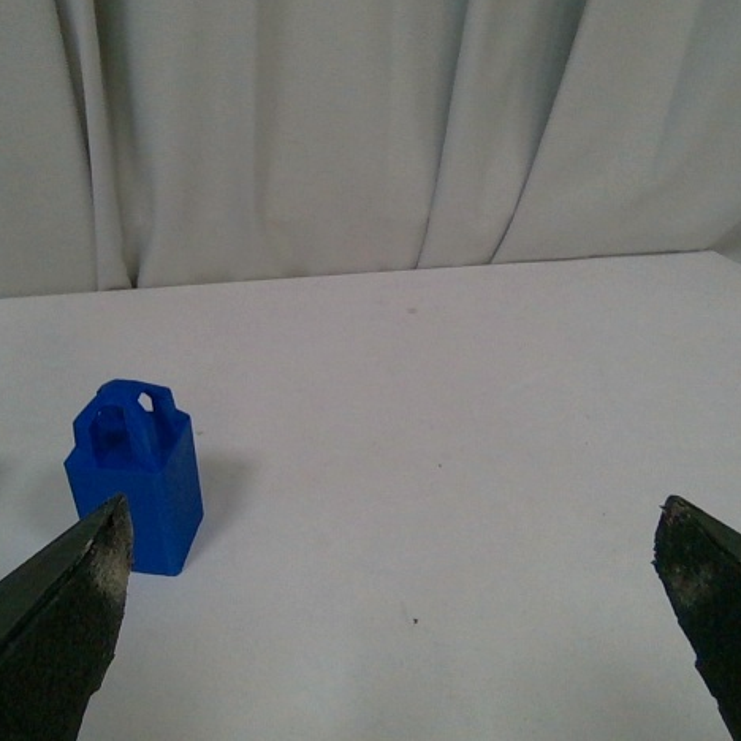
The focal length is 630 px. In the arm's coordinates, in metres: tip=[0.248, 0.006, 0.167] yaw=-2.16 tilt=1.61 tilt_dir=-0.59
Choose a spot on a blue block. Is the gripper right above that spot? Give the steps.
Blue block: at (136, 488)
Where the gripper would land: below the picture
Error right in the picture ≈ -0.097 m
Error up in the picture ≈ 0.148 m
Picture right, in the arm's axes = (cos(yaw), sin(yaw)) = (cos(-2.16), sin(-2.16)) = (-0.556, -0.831)
Picture up, in the arm's axes = (-sin(yaw), cos(yaw)) = (0.831, -0.556)
Move = error right × picture right + error up × picture up = -0.097 × (-0.556, -0.831) + 0.148 × (0.831, -0.556) = (0.177, -0.002) m
New position = tip + move = (0.248, 0.006) + (0.177, -0.002) = (0.425, 0.004) m
Distance to move = √(0.177² + (-0.002)²) = 0.177 m
Lined up (within 0.02 m)? 0.177 ≥ 0.02, so no
